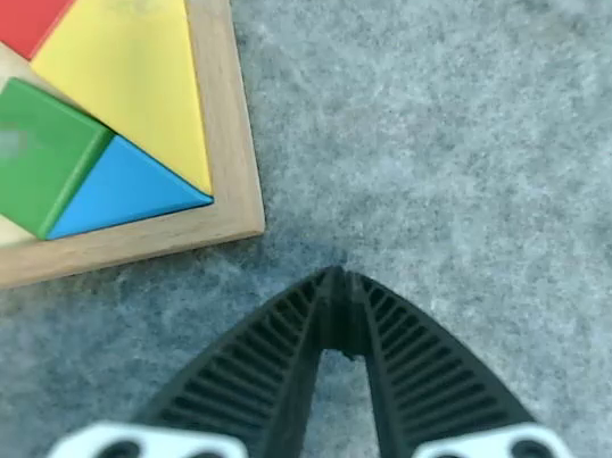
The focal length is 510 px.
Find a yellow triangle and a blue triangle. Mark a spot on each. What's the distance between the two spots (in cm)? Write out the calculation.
Yellow triangle: at (117, 53), depth ≈ 14.2 cm
Blue triangle: at (127, 188), depth ≈ 13.6 cm
Gap in the image plane ≈ 3.7 cm
Depth gap = 14.2 − 13.6 = 0.6 cm
Straight-line distance = √(gap in the image plane² + depth gap²) = √(3.7² + 0.6²) = 3.7 cm
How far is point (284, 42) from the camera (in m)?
0.146
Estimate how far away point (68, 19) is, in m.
0.145
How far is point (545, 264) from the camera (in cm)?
12.8
